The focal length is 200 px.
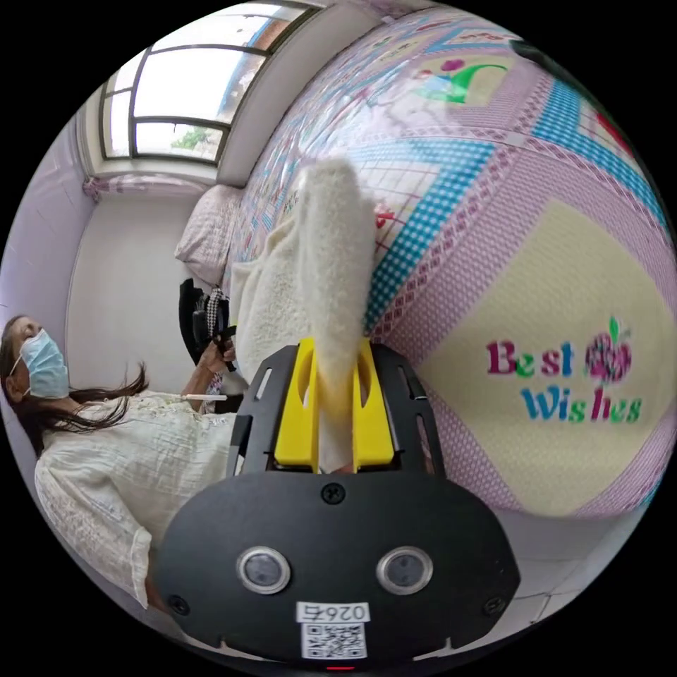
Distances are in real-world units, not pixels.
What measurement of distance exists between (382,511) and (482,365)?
0.114 m

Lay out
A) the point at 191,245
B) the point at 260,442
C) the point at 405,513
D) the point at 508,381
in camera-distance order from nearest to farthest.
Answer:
the point at 405,513 → the point at 260,442 → the point at 508,381 → the point at 191,245

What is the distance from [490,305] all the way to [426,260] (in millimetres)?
61

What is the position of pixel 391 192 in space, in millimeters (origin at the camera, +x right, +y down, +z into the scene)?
(52, -152, 162)

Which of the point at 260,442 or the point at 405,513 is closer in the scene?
the point at 405,513

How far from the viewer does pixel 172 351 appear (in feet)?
5.896

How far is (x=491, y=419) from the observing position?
10.5 centimetres

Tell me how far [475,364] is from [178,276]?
2.605 metres

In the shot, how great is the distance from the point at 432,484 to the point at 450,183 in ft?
0.638

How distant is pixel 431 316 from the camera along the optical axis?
5.52 inches

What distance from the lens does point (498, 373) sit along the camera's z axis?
0.339 feet

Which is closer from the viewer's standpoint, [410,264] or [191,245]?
[410,264]

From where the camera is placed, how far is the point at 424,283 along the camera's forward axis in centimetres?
14.3

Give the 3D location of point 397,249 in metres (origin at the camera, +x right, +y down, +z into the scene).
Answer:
(0.051, -0.084, 0.161)

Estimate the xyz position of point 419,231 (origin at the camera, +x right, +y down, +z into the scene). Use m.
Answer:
(0.066, -0.094, 0.142)

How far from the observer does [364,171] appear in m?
0.193

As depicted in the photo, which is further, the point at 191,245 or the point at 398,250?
the point at 191,245

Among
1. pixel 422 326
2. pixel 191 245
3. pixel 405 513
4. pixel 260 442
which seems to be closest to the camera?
pixel 405 513

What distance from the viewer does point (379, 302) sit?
178 mm

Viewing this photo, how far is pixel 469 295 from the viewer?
11.6 centimetres

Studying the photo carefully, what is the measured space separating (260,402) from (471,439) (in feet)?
0.463

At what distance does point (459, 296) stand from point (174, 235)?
109.17 inches

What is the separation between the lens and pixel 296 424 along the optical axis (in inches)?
2.78
